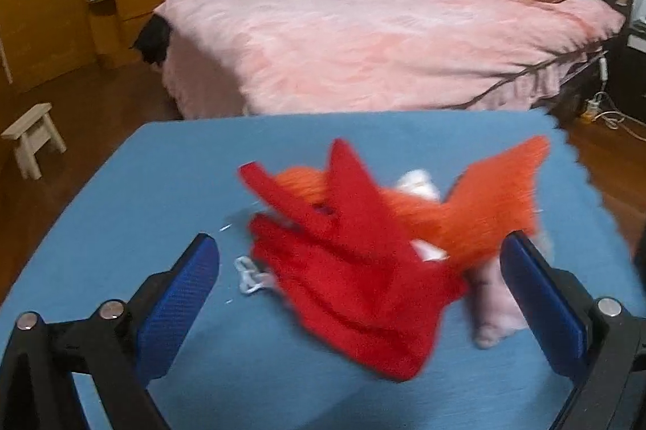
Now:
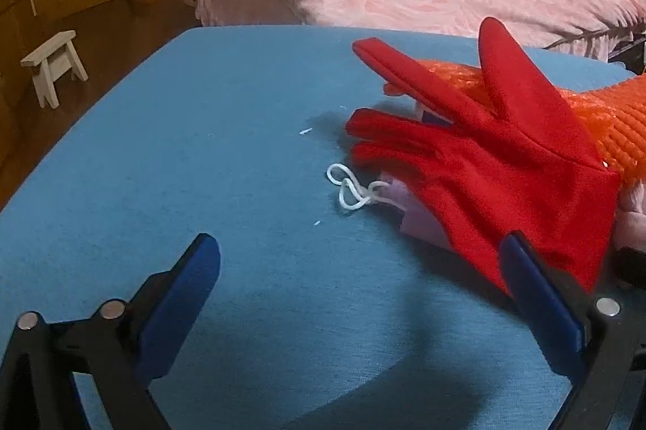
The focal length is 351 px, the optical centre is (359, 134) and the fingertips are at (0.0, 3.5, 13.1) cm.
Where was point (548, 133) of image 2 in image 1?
[370, 239]
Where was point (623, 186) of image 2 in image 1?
[469, 266]
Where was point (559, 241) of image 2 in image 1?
[385, 322]
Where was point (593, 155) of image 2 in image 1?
[411, 253]
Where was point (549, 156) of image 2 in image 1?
[371, 258]
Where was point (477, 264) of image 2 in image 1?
[325, 338]
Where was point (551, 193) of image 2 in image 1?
[375, 286]
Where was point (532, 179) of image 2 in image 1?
[362, 274]
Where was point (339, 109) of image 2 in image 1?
[252, 205]
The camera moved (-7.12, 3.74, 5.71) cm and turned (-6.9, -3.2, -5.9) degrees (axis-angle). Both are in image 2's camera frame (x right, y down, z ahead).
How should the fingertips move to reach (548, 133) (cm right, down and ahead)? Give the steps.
Same point in image 1: (370, 239)
Lens distortion: too large to triangulate
Depth ≈ 14.0 cm
Right of the camera ≈ 8.4 cm
Down from the camera ≈ -0.1 cm
Offset = (right, down, depth) − fingertips = (8.4, -0.1, 14.0) − (0.0, 3.5, 13.1) = (8.4, -3.6, 0.9) cm
Is that point where the fingertips would close? no
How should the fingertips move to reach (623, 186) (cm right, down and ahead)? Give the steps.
Same point in image 1: (469, 266)
Lens distortion: too large to triangulate
Depth ≈ 15.0 cm
Right of the camera ≈ 14.5 cm
Down from the camera ≈ 2.8 cm
Offset = (right, down, depth) − fingertips = (14.5, 2.8, 15.0) − (0.0, 3.5, 13.1) = (14.5, -0.7, 1.9) cm
Is that point where the fingertips would close? no
